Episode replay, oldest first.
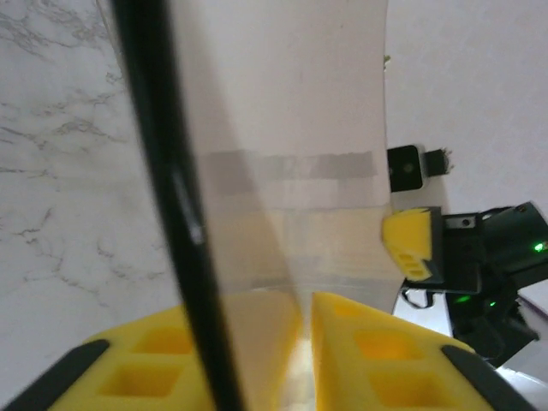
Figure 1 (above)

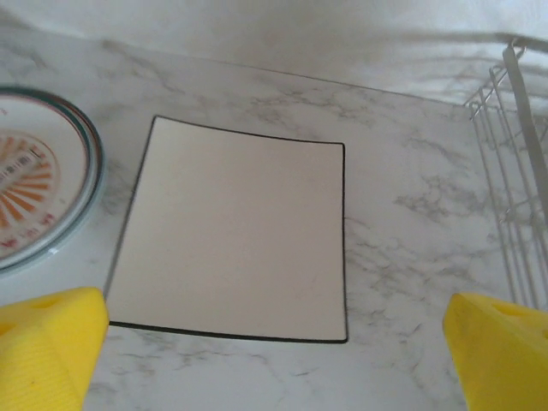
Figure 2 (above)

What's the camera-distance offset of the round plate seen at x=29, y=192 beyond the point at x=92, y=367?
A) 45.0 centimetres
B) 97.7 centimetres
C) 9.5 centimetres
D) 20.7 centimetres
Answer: D) 20.7 centimetres
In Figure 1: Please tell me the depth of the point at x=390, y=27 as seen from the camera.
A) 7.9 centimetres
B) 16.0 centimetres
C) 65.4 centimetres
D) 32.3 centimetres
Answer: C) 65.4 centimetres
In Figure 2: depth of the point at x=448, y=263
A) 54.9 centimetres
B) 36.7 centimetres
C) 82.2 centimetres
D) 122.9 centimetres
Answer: B) 36.7 centimetres
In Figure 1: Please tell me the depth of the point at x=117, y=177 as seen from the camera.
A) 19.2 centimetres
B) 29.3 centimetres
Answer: B) 29.3 centimetres
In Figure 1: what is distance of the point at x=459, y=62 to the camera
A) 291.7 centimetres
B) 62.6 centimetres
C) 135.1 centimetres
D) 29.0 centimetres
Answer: B) 62.6 centimetres
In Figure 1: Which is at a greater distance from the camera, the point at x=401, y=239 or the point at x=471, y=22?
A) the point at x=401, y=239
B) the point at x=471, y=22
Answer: B) the point at x=471, y=22
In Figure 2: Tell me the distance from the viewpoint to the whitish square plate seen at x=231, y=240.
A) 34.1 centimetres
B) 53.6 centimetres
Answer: A) 34.1 centimetres
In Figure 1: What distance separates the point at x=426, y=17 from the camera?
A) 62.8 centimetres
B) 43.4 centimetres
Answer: A) 62.8 centimetres
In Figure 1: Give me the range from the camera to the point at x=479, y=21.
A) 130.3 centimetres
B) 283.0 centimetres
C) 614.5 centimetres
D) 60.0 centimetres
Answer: D) 60.0 centimetres
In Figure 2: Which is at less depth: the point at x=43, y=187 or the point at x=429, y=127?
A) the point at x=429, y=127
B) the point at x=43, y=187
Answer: B) the point at x=43, y=187
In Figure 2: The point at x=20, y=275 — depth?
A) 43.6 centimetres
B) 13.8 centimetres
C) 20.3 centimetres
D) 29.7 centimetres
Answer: D) 29.7 centimetres
